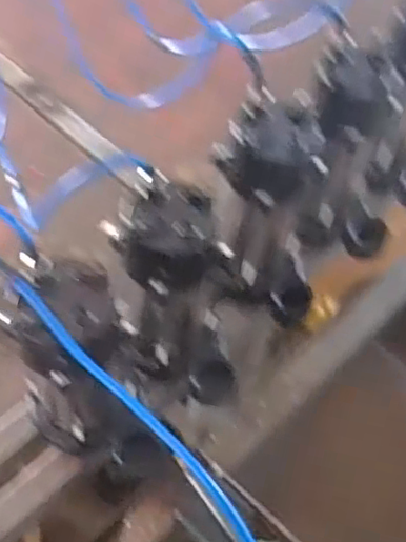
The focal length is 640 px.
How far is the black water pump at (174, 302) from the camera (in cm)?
66.1
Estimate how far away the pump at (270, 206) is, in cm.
72.4
